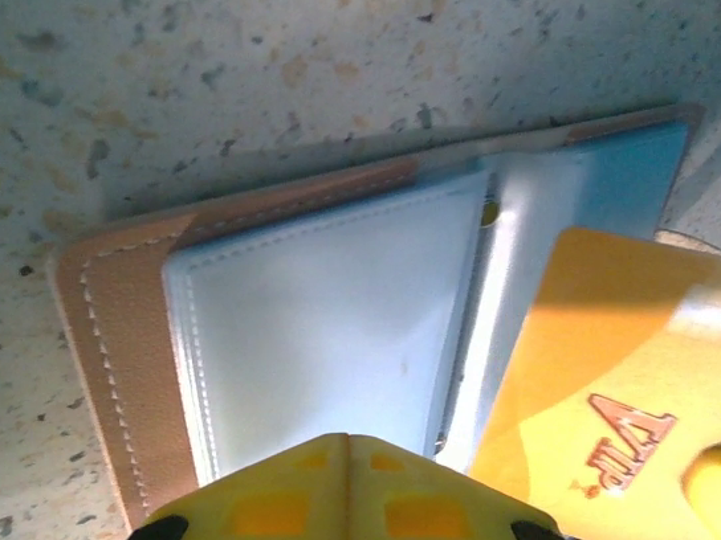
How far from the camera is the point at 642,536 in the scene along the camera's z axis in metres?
0.11

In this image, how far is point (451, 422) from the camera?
145mm

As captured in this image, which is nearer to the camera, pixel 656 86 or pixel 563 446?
pixel 563 446

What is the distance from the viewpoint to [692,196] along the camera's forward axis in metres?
0.18

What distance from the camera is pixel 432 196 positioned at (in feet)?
0.30

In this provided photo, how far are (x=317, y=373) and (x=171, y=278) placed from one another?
0.04m

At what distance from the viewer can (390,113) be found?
3.42 inches

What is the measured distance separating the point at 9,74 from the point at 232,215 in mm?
31

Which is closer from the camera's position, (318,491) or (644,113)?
(318,491)

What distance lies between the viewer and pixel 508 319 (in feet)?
0.42

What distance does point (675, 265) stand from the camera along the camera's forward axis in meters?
0.09

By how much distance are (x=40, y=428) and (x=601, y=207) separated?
124 millimetres

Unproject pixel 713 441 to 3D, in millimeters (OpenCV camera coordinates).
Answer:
(68, 33, 100)

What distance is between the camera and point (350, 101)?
0.08 m

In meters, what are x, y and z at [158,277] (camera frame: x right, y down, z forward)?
(-0.029, 0.001, 0.072)

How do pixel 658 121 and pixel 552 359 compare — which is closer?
pixel 552 359

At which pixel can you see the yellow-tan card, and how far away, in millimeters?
[607,381], 102 millimeters

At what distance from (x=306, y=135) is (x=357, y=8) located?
0.064ft
